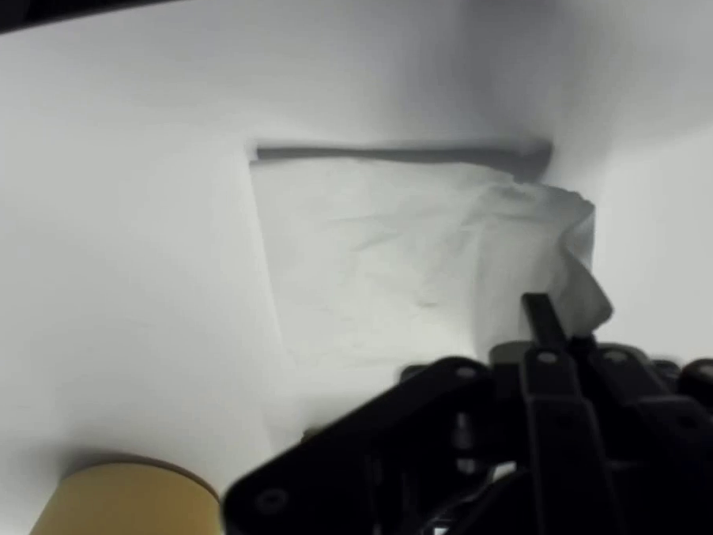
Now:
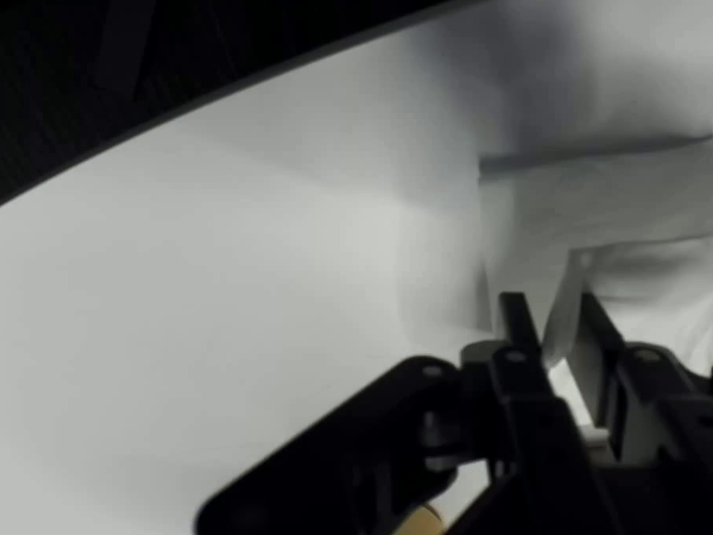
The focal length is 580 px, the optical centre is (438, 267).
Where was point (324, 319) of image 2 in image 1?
[89, 295]
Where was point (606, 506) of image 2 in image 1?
on the gripper
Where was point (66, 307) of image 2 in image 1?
out of view
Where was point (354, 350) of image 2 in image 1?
[123, 330]
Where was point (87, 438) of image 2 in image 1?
out of view
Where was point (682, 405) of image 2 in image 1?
on the gripper
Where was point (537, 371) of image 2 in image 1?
on the gripper
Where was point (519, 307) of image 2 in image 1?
on the gripper
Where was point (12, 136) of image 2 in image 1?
out of view
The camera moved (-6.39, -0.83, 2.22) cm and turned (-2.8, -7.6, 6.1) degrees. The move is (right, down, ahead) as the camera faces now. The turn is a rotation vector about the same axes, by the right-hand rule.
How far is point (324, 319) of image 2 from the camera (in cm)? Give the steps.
In image 1: (89, 295)
Lens distortion: small
With the camera's turn undone = (89, 295) rotated by (2.8, 7.6, -6.1) degrees = (190, 296)
Shift in x = 190 - 324 = -134 px
Pixels from centre = 190 - 438 = -248 px
Depth = (focal length · move right - pixels from centre · move ahead) / shift = (580 · (-6.39) - (-248) · 2.22) / (-134) = (-3706.2 - (-550.56)) / (-134) = -3155.64 / (-134) = 23.5 cm
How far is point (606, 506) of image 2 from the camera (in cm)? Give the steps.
In image 1: it moves with the camera, so can't triangulate
Depth ≈ 7.6 cm
